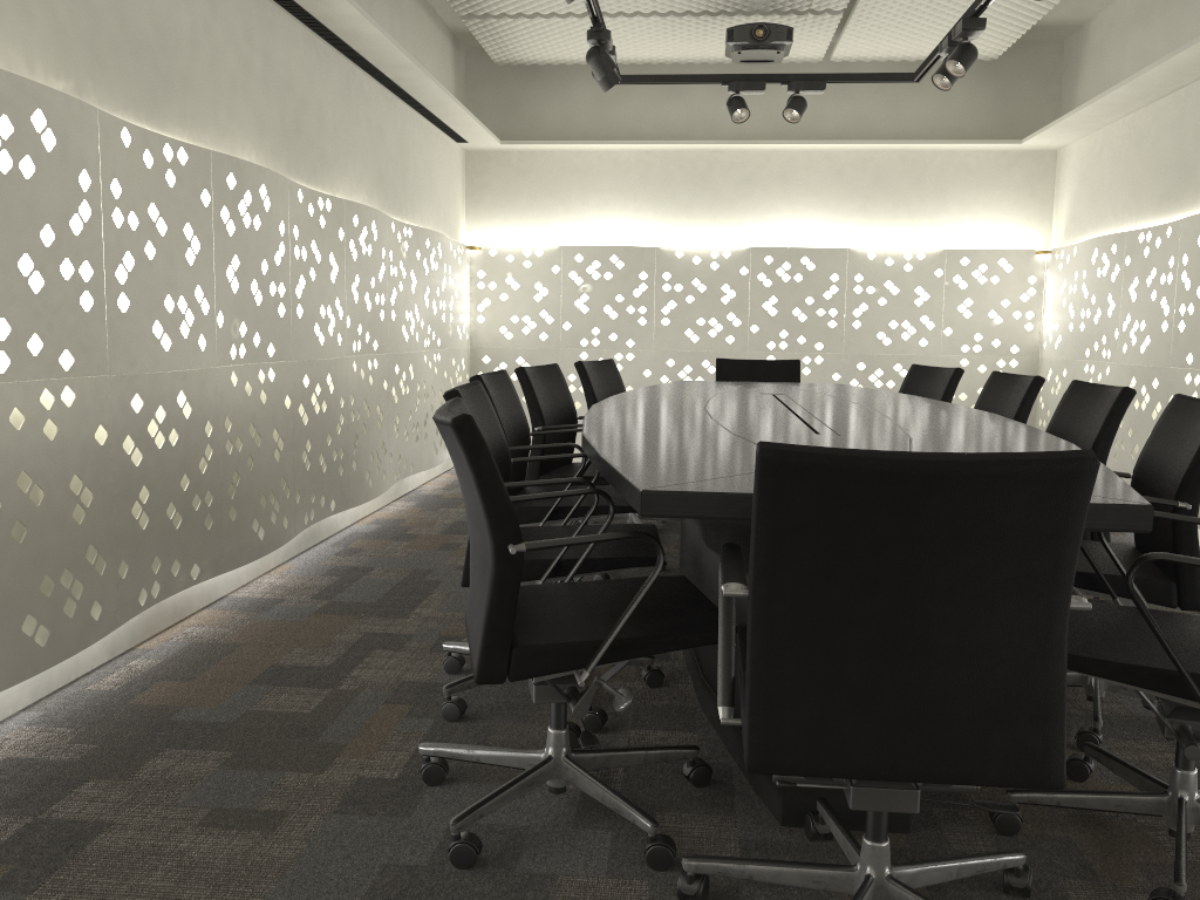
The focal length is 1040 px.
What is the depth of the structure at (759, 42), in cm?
522.8
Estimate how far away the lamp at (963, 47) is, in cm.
398.0
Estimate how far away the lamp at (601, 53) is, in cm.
415.5
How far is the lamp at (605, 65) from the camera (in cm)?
437.6
